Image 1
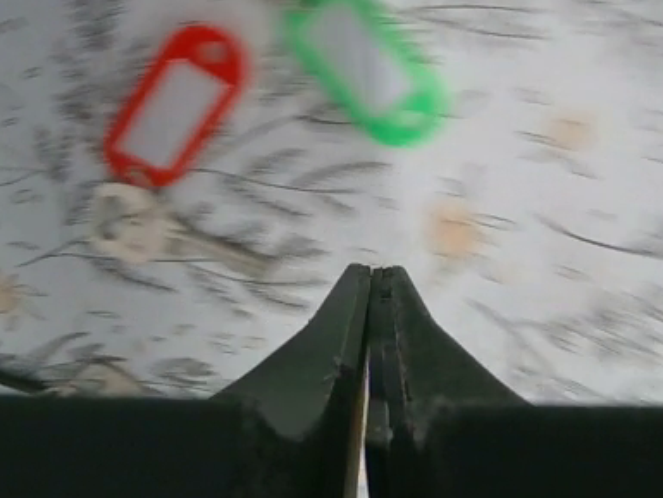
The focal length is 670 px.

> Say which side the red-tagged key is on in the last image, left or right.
Left
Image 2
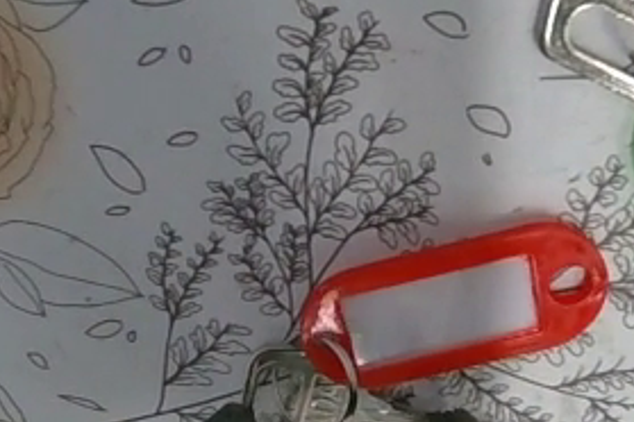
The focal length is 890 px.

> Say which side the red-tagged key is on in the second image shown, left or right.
Right
